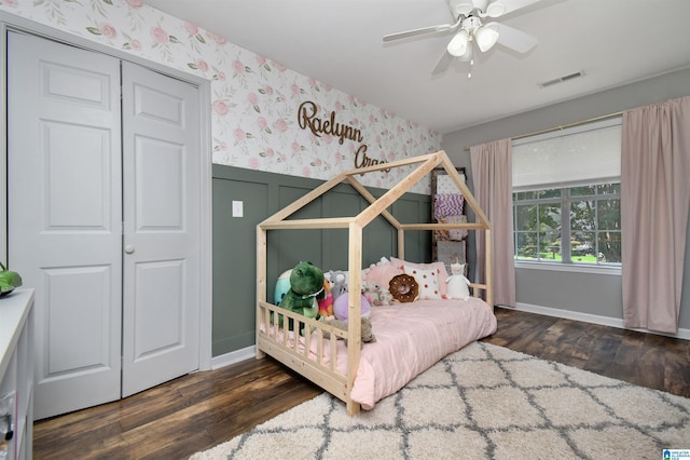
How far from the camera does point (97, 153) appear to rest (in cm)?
175

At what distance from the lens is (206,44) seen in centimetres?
216

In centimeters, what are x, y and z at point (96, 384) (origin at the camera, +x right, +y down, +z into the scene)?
(-140, 87, 174)

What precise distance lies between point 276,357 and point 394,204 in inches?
88.3

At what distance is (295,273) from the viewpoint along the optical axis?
2.06 m

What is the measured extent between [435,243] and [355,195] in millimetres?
1433

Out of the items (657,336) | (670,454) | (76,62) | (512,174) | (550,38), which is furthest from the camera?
(512,174)

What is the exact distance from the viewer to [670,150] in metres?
2.71

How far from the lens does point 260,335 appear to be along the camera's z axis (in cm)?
235

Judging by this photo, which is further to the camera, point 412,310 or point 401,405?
point 412,310

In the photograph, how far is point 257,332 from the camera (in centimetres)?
237

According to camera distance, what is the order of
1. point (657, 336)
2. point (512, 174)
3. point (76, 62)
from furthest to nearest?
point (512, 174) → point (657, 336) → point (76, 62)

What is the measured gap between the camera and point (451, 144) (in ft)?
14.2

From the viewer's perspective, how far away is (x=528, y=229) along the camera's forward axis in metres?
3.76

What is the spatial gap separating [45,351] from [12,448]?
109cm

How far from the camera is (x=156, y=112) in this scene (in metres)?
1.97

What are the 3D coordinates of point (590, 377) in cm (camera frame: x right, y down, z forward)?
(160, 96, 202)

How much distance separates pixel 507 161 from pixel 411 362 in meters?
2.85

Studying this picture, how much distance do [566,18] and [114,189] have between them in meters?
3.02

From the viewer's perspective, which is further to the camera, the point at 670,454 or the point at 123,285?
the point at 123,285

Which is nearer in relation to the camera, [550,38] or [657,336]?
[550,38]

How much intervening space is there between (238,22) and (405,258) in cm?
285

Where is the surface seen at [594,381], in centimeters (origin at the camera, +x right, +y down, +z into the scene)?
(158, 96, 196)
